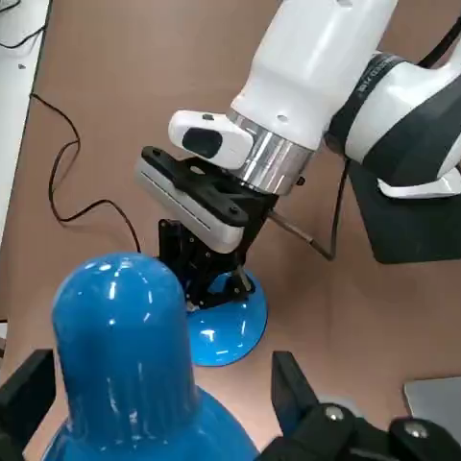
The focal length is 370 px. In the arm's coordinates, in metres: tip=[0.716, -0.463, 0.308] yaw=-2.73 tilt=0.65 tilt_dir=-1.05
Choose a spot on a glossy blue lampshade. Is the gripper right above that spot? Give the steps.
Glossy blue lampshade: at (128, 356)
Spot straight below the gripper: (165, 356)
Error right in the image: about -0.008 m
Error up in the image: about -0.006 m
Image right, in the arm's axes = (cos(yaw), sin(yaw)) = (cos(-2.73), sin(-2.73)) = (-0.916, -0.400)
Image up, in the arm's axes = (-sin(yaw), cos(yaw)) = (0.400, -0.916)
Move = error right * image right + error up * image up = -0.008 * (-0.916, -0.400) + (-0.006) * (0.400, -0.916) = (0.005, 0.009) m
Target = tip + move = (0.716, -0.463) + (0.005, 0.009) = (0.721, -0.454) m
Length of the move = sqrt(0.005^2 + 0.009^2) = 0.010 m
Lined up (within 0.02 m)? 0.010 < 0.02, so yes
